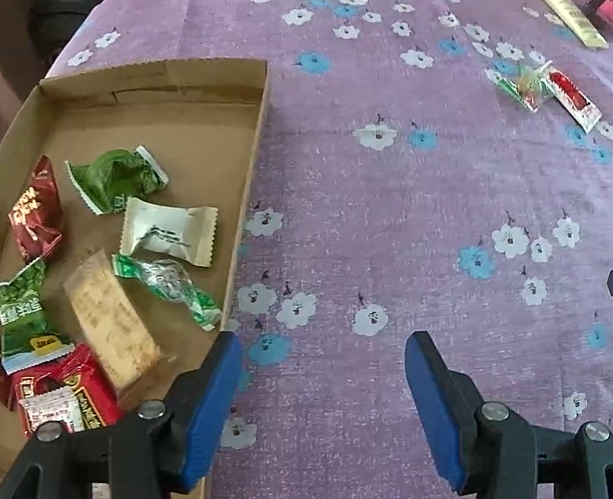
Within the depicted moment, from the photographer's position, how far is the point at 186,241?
19.0 cm

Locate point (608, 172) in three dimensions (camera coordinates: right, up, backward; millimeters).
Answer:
(248, 63, -221)

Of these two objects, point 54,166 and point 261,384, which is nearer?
point 261,384

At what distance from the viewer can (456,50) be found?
0.864 ft

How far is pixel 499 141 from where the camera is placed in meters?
0.230

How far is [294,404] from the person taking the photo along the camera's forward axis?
0.175 m

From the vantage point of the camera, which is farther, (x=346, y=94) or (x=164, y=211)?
(x=346, y=94)

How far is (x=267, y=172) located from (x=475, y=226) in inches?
5.26

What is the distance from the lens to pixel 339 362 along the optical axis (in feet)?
0.599

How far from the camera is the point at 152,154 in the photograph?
0.749ft

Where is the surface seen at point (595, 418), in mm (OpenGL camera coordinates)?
(180, -107, -158)

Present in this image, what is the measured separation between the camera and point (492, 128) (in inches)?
9.22

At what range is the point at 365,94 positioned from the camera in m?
0.246

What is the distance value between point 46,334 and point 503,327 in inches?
10.34

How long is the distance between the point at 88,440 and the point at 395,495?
15.3 centimetres

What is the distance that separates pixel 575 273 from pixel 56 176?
1.224 ft

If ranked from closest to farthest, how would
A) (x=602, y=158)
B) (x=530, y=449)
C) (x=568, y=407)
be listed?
(x=530, y=449) → (x=568, y=407) → (x=602, y=158)

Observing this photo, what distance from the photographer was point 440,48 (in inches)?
10.39

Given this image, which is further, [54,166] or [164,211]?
[54,166]

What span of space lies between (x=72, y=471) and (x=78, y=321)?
0.153 metres

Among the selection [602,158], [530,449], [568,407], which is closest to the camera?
[530,449]

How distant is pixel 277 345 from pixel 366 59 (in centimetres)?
22.1

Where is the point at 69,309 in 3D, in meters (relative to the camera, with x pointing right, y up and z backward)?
(-0.145, -0.037, -0.188)
